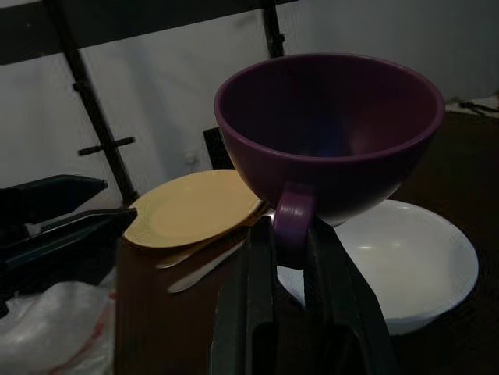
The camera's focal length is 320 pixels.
Query: Should the photographer's focus distance for the handle at (295, 208) be set farther or nearer compared with that for the purple cup at (326, 132)?
(1) farther
(2) nearer
Result: 2
Query: If the photo were rotated 360 degrees, which side would the purple cup at (326, 132) end up on, right or left?
(1) left
(2) right
Result: 2
Query: In a camera frame with z pointing forward, is the z-offset from the purple cup at (326, 132) to the handle at (295, 208) positive or negative?
(1) negative
(2) positive
Result: 1
